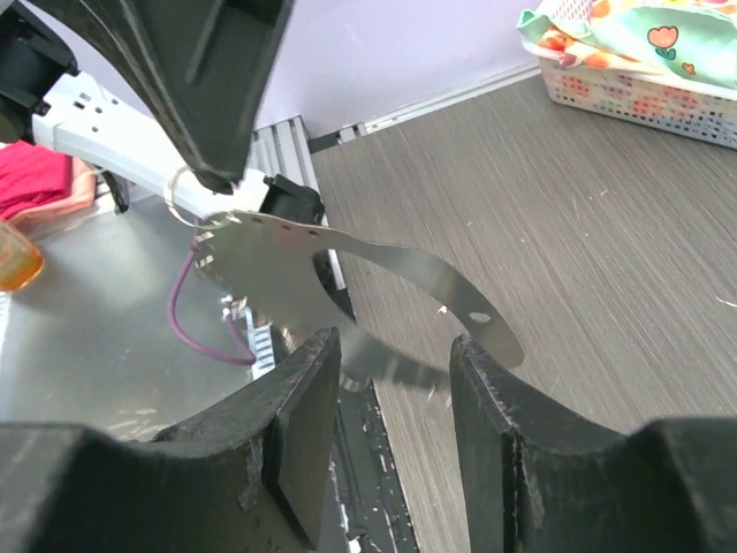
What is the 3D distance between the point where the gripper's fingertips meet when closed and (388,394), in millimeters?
386

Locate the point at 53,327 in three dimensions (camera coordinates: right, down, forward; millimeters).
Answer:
(-417, 68, 686)

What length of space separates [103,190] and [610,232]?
0.751 meters

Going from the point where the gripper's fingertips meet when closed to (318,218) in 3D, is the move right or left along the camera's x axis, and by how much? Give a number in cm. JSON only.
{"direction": "left", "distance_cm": 5.9}

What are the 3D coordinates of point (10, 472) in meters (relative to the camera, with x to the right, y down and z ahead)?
(-0.023, 0.013, 0.034)

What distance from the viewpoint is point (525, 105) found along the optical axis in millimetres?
696

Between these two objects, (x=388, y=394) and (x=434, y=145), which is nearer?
(x=388, y=394)

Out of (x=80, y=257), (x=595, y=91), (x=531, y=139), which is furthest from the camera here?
(x=80, y=257)

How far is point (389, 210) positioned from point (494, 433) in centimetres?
58.9

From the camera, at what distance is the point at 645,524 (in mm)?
36

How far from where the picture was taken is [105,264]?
0.727m

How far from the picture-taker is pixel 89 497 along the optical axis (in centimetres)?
3.7

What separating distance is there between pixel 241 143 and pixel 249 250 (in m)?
0.037

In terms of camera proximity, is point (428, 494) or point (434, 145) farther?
point (434, 145)

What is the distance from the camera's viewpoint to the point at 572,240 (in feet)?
1.847

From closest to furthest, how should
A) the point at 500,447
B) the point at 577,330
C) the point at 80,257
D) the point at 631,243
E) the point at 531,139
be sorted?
the point at 500,447
the point at 577,330
the point at 631,243
the point at 531,139
the point at 80,257

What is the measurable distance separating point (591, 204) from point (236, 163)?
518mm

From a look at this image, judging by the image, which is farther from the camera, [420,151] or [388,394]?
[420,151]

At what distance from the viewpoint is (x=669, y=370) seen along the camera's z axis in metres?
0.461

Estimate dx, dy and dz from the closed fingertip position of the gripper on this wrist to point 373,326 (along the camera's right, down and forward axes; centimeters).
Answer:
(0.0, 3.7, 42.0)

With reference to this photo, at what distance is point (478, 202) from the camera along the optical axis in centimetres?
62.7

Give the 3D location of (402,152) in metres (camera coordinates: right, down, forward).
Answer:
(0.050, -0.175, 0.705)

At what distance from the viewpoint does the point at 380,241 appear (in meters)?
0.631

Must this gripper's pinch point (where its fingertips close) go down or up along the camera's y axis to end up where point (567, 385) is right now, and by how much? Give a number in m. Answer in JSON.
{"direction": "down", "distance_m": 0.088}

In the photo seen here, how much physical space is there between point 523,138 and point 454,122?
10.5 cm

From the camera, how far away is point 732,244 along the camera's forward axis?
51.1 centimetres

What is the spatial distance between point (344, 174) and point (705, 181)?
457 mm
